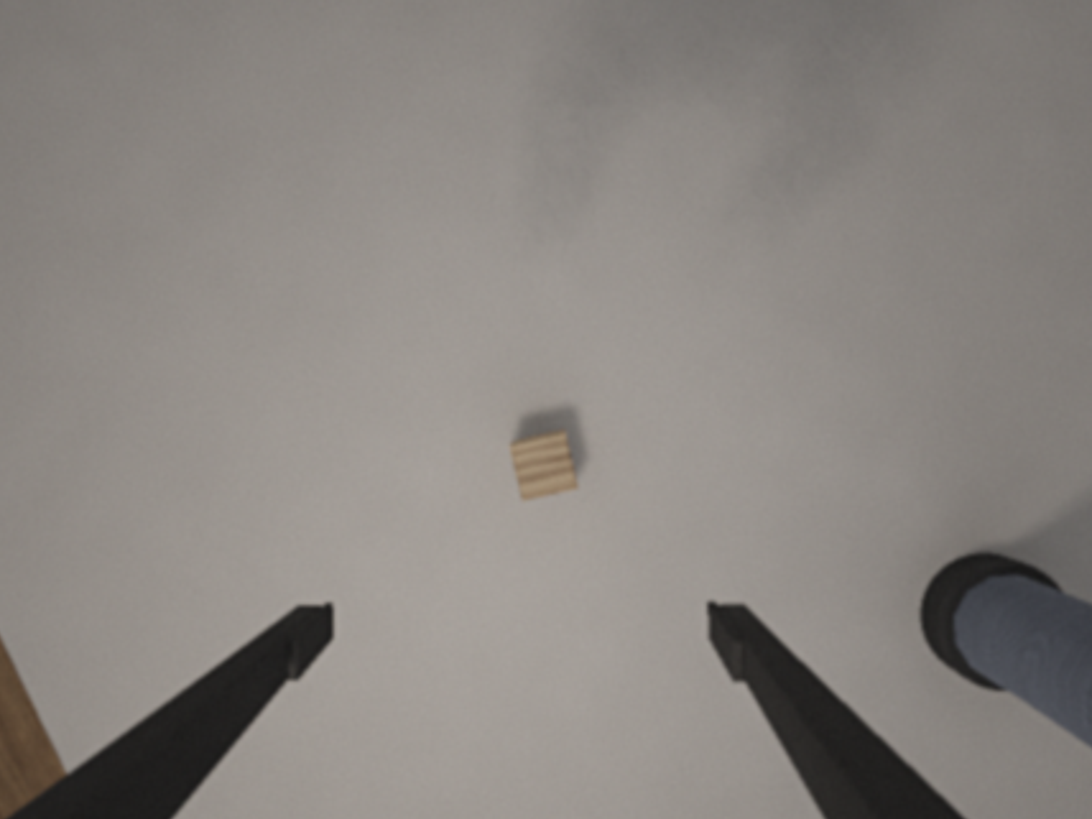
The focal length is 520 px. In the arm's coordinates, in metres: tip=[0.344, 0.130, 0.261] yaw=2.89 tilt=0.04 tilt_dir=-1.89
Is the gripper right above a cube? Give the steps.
Cube: at (544, 465)
Spot straight below the gripper: (542, 475)
Offset right in the image ≈ 0.001 m
Offset up in the image ≈ 0.007 m
Image right, in the arm's axes = (cos(yaw), sin(yaw)) = (cos(2.89), sin(2.89)) = (-0.969, 0.249)
Image up, in the arm's axes = (-sin(yaw), cos(yaw)) = (-0.249, -0.969)
Move = offset right × image right + offset up × image up = 0.001 × (-0.969, 0.249) + 0.007 × (-0.249, -0.969) = (-0.003, -0.007) m
New position = tip + move = (0.344, 0.130) + (-0.003, -0.007) = (0.341, 0.123) m
Distance to move = √((-0.003)² + (-0.007)²) = 0.008 m
Lined up (within 0.02 m)? 0.008 < 0.02, so yes
